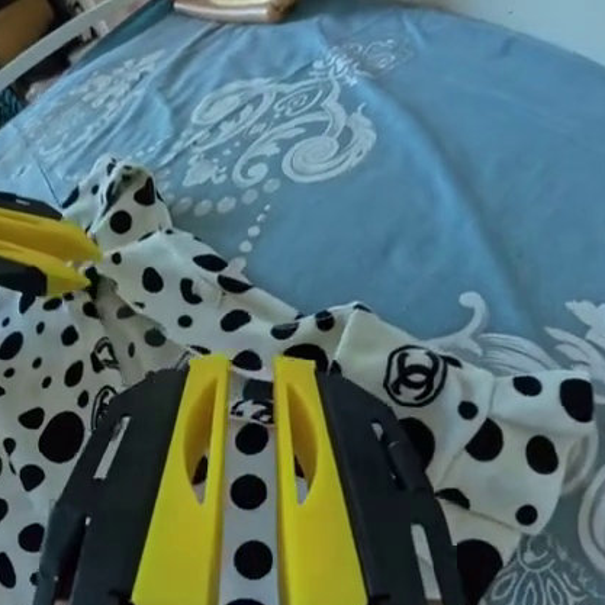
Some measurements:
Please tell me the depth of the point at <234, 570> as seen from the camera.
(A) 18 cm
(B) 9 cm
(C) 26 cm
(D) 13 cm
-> A
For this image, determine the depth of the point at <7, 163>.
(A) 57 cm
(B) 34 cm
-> A
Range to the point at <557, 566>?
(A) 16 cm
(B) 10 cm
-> A
